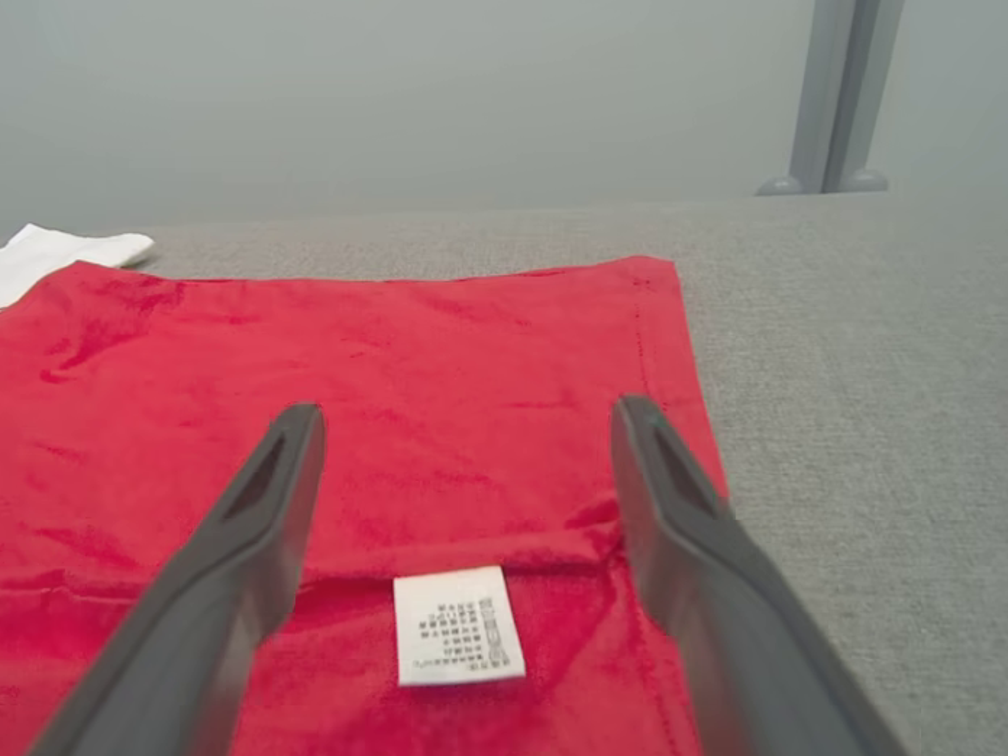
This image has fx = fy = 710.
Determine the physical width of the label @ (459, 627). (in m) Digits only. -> 0.027
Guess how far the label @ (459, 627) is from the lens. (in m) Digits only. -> 0.164
